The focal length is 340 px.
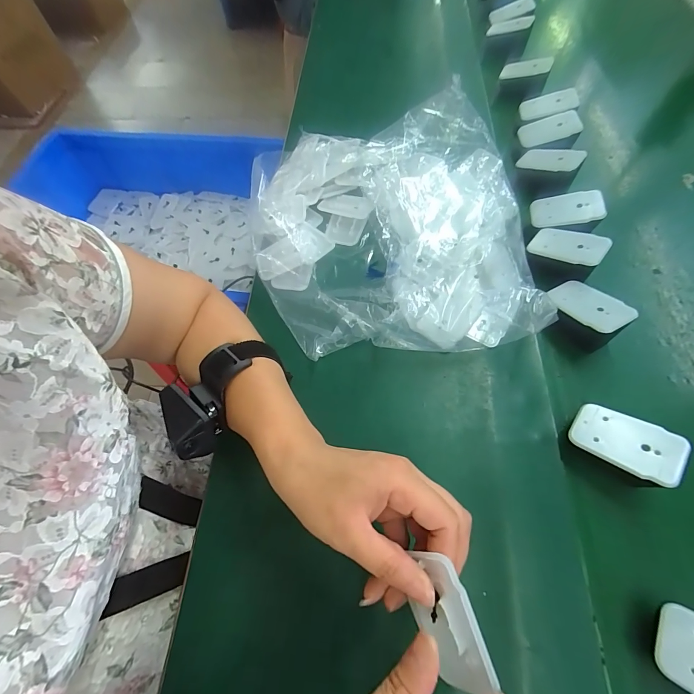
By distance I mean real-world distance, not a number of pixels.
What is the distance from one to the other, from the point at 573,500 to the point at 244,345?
0.969 ft

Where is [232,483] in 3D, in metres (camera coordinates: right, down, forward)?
(-0.097, 0.115, 0.290)

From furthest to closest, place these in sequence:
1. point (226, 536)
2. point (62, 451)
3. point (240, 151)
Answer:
point (240, 151), point (226, 536), point (62, 451)

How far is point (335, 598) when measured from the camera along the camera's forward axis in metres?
0.264

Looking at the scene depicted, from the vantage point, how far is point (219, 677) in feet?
0.763

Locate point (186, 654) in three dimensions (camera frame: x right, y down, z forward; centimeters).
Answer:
(-11.1, 21.3, 23.8)

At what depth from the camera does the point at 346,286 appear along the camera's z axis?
375 millimetres

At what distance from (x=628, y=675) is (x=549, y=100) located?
0.582 m

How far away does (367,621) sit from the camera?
0.254m

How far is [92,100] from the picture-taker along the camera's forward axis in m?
1.723

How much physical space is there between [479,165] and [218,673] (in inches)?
20.31

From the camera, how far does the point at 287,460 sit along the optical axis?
213 millimetres

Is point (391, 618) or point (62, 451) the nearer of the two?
point (62, 451)

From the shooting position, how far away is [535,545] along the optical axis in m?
0.261

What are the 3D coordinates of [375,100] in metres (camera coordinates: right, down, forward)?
(0.055, -0.479, 0.667)

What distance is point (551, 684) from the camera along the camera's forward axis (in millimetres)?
221

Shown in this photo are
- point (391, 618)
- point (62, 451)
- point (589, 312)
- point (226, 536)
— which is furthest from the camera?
point (589, 312)

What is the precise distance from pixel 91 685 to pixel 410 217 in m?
0.481

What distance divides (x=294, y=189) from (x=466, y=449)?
1.096 feet

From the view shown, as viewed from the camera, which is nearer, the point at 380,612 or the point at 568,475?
the point at 380,612

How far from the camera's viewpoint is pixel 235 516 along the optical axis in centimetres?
28.5

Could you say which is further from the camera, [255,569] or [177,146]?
[177,146]

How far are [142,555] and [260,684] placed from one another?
5.18 inches
